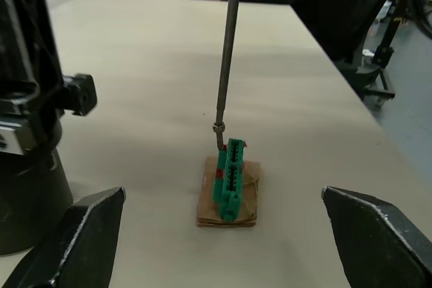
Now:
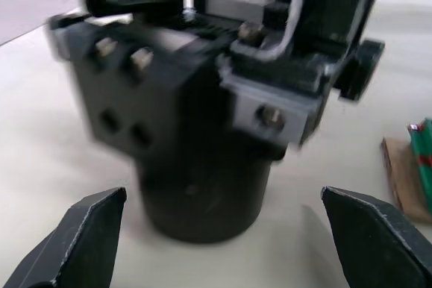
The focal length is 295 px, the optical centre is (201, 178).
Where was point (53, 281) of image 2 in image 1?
on the gripper
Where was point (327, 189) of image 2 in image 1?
on the gripper
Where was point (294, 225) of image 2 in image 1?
hidden
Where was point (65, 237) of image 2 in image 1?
on the gripper
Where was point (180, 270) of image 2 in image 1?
out of view
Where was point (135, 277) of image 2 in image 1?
out of view
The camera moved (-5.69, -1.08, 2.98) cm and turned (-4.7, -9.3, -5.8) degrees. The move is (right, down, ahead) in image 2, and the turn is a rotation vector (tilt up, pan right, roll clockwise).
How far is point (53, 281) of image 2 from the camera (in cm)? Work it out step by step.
Match in image 1: it moves with the camera, so can't triangulate
Depth ≈ 5.6 cm
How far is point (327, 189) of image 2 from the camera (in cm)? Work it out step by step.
Match in image 1: it moves with the camera, so can't triangulate
Depth ≈ 9.8 cm
